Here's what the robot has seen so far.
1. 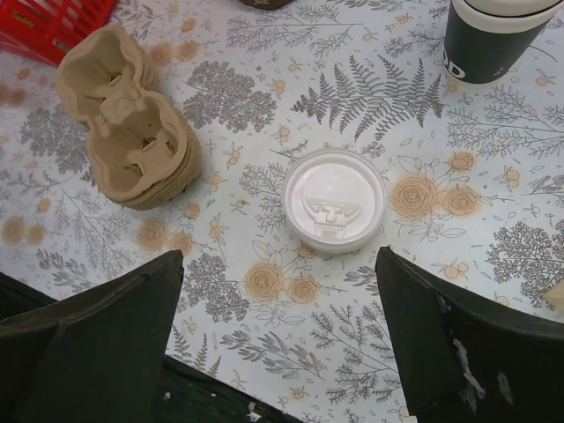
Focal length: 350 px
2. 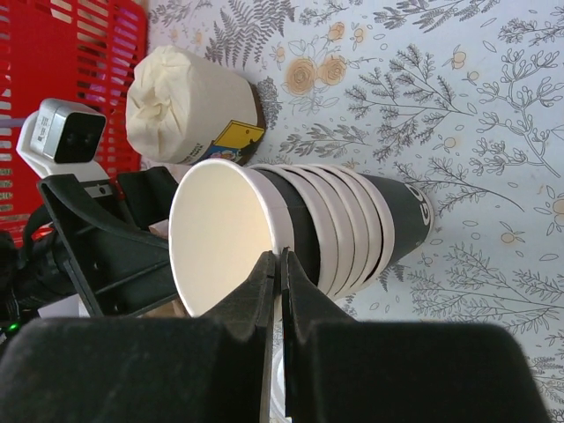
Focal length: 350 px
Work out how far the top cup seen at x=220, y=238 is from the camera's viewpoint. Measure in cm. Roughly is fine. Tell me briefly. The depth is 21 cm.
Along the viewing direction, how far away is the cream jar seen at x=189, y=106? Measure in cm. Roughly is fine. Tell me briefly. Roughly 33 cm from the viewpoint.
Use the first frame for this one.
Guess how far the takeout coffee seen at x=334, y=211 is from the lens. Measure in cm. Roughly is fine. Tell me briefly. Approximately 31 cm.
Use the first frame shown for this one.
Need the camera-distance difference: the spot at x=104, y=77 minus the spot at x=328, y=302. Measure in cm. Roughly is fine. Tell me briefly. 8 cm, approximately.
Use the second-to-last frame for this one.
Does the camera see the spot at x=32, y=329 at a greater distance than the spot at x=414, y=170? No
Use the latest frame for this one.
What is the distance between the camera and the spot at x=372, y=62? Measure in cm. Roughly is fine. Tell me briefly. Its depth is about 33 cm.
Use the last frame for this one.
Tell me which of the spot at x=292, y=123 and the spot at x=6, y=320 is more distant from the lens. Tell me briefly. That would be the spot at x=292, y=123.
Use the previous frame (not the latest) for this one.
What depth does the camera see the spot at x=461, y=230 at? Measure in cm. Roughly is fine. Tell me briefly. I'd say 32 cm.
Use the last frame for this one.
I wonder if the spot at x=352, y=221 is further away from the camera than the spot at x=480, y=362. Yes
